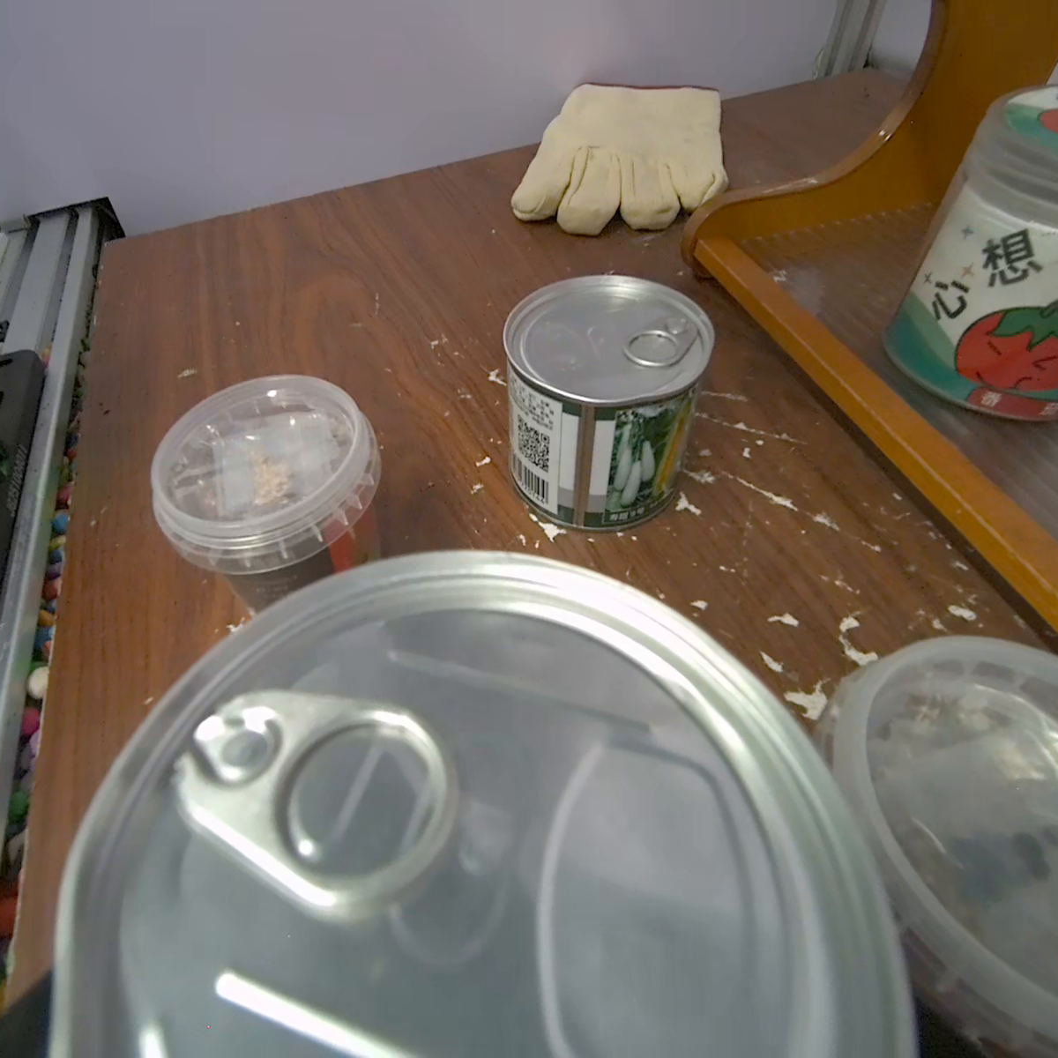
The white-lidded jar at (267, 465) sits 18.8 centimeters from the camera.
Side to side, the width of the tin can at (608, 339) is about 6.3 centimeters.
